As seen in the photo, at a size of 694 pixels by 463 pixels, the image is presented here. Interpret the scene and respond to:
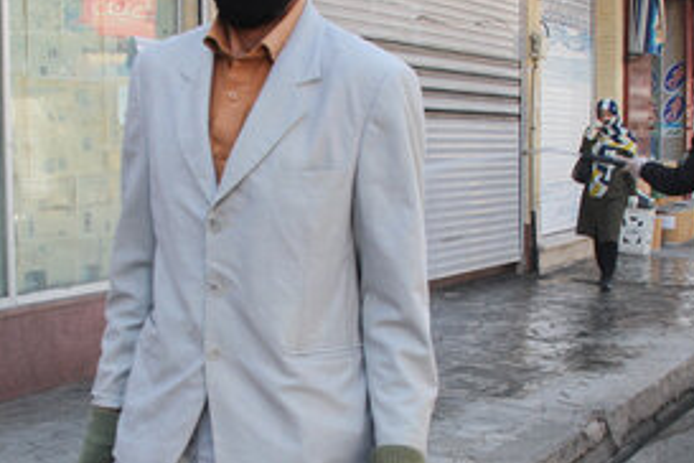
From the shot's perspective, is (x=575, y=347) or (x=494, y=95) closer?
(x=575, y=347)

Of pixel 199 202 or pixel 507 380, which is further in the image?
pixel 507 380

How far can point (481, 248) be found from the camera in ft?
46.4

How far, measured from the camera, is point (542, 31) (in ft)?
50.8

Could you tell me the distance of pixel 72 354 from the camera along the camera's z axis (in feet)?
25.4

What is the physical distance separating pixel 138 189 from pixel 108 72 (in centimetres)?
586

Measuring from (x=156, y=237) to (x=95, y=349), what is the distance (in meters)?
5.50

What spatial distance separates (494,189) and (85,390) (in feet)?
25.1

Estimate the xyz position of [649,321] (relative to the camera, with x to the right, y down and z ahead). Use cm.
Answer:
(253, 76, 1117)

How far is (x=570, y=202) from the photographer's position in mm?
16433

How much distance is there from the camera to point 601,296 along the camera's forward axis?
13036 mm

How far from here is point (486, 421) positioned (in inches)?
283

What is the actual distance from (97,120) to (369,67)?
5.99 meters

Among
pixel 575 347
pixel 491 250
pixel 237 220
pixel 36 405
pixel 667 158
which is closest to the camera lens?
pixel 237 220

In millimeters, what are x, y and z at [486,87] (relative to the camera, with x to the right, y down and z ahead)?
(1469, -1509, 14216)

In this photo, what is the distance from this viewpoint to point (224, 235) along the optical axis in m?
2.41

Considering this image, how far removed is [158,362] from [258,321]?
0.24 metres

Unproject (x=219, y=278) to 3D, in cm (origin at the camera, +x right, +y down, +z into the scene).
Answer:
(-23, 9, 241)

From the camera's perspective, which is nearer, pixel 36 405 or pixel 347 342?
pixel 347 342

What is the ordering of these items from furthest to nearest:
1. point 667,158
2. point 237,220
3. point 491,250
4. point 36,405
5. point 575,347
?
point 667,158 → point 491,250 → point 575,347 → point 36,405 → point 237,220

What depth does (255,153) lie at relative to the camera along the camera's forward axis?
2402 mm

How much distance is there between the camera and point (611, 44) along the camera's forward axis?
17428 millimetres

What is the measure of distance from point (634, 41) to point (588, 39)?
941 millimetres
